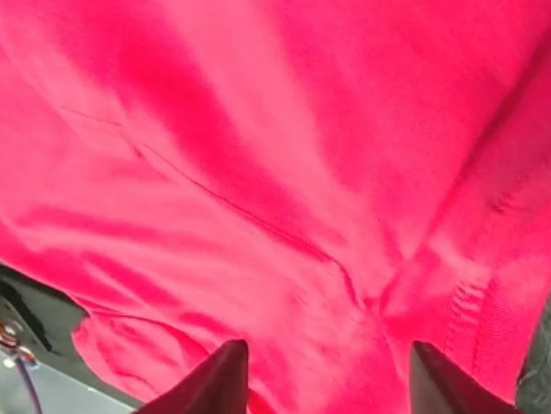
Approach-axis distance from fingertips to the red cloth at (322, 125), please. Around 59 mm to go.
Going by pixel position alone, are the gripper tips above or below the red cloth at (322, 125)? In the photo, the gripper tips are below the red cloth at (322, 125).
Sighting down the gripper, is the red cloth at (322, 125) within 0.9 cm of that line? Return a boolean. False
